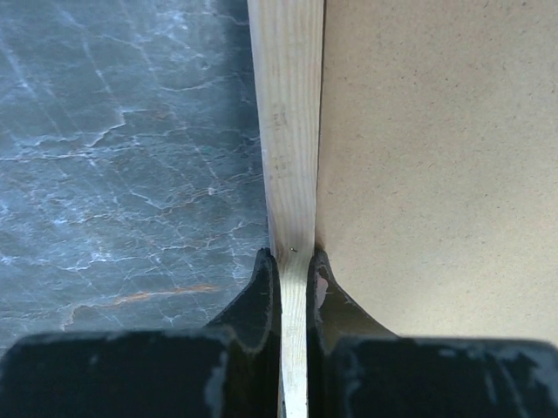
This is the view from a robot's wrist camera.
What depth would a depth sensor at the camera report for the spot at (227, 158) (inches)?
5.0 in

I'd like the distance from the camera to the spot at (207, 39). Give it in inches.
3.9 in

I'd like the distance from the camera to the spot at (389, 199). Give it in inches.
5.3 in

